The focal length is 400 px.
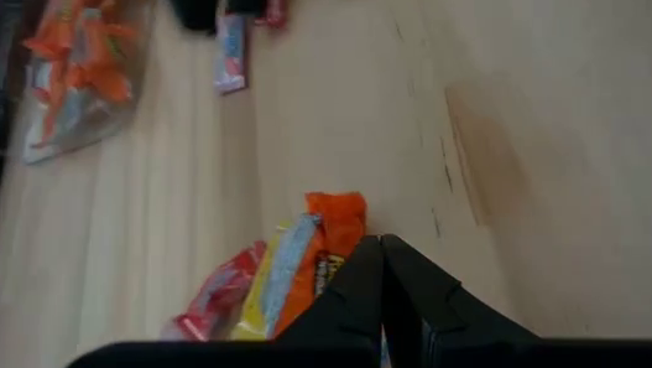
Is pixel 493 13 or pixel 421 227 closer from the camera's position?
pixel 421 227

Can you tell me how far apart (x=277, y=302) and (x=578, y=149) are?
14.2 centimetres

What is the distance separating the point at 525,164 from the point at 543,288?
5.2cm

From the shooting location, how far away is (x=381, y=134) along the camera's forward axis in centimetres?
20.5

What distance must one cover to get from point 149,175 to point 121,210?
0.03m

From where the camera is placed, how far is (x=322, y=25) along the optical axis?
25.0 cm

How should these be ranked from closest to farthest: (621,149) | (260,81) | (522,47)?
(621,149) → (522,47) → (260,81)

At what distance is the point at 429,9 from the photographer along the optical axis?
21.8cm

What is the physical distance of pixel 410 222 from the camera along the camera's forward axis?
0.18 m

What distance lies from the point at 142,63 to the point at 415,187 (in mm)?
251

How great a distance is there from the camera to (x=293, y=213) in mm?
213

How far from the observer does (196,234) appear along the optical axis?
238 mm

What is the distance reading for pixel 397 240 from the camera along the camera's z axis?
0.10 metres

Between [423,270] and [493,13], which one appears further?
[493,13]

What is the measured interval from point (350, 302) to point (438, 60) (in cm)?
16.9

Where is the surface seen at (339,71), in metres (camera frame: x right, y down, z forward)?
(0.008, -0.065, 0.231)

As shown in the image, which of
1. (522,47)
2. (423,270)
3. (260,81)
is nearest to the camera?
(423,270)

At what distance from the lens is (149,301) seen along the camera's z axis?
0.780 feet

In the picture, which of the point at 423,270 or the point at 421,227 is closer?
the point at 423,270

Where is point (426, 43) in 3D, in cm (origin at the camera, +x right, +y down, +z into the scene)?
(5.3, -7.4, 21.1)

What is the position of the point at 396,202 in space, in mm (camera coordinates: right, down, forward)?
(33, 9, 189)

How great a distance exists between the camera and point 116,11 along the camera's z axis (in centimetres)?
33.3

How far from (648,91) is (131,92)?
0.32 metres
